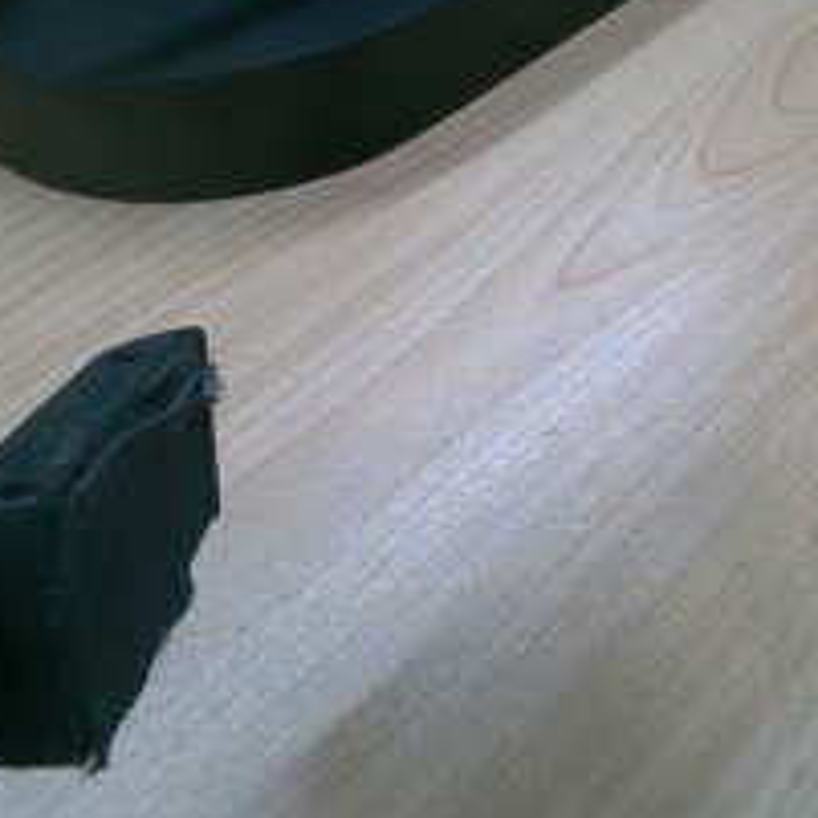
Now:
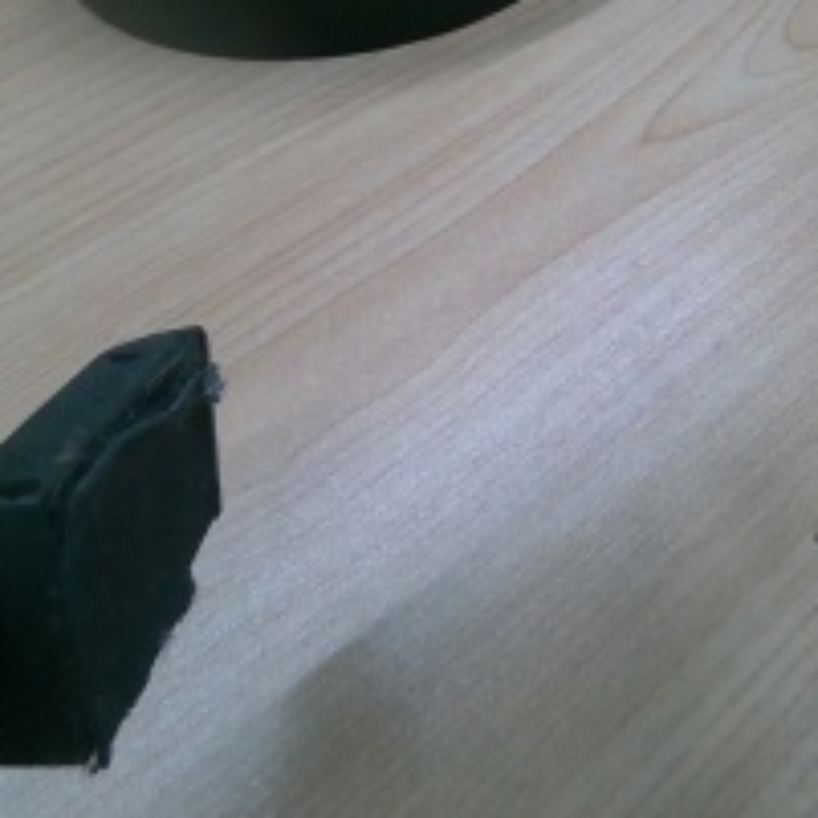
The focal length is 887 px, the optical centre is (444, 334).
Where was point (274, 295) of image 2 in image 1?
hidden
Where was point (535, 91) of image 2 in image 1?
[446, 232]
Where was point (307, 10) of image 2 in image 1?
[204, 154]
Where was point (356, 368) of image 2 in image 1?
[256, 567]
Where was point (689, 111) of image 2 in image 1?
[605, 251]
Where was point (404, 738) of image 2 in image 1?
out of view
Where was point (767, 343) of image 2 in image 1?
[691, 520]
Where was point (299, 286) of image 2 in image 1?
hidden
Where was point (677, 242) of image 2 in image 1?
[595, 403]
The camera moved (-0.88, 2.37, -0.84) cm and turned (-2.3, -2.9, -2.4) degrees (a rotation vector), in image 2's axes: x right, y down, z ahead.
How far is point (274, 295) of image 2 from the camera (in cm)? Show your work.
Same point in image 1: hidden, so can't triangulate
Depth by eye ≈ 15.8 cm
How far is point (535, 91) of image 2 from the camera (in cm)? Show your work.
Same point in image 1: (446, 232)
Lens distortion: small
Corrected for the turn = (446, 232) rotated by (2.3, 2.9, 2.4) degrees = (496, 197)
Shift in y = 197 − 91 = 106 px
Pixels from centre = 197 − 334 = -137 px
Depth = (focal length × move down − pixels from centre × move ahead) / shift = (887 × 2.37 − (-137) × (-0.84)) / 106 = (2102.19 − 115.08) / 106 = 1987.11 / 106 = 18.7 cm
